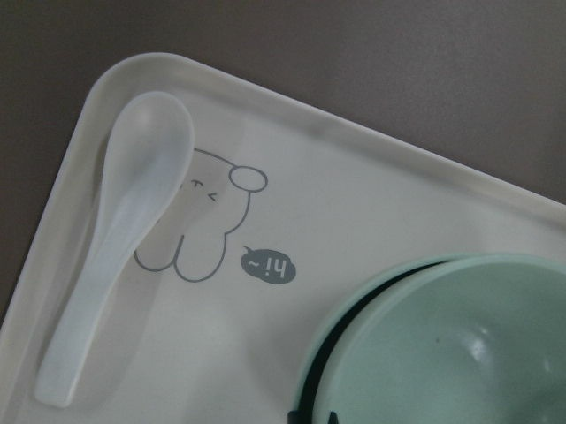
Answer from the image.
Pixel (x=434, y=268): more than 0.3 metres from the lens or not?

no

Say the depth of pixel (x=412, y=84). [m] Round it. Answer in a sentence.

Pixel (x=412, y=84) sits about 0.22 metres away.

How long would a straight line from pixel (x=154, y=261) to pixel (x=440, y=305) be (m)? Round it. Answer in a sentence.

The distance is about 0.13 metres.

From where this photo was taken, how far away is pixel (x=269, y=170) (m)? Round it. Answer in a sentence.

It's roughly 0.21 metres from the lens.

At what distance from the camera does pixel (x=154, y=261) appear (m)? Round it. Answer in a sentence.

Pixel (x=154, y=261) sits about 0.20 metres away.

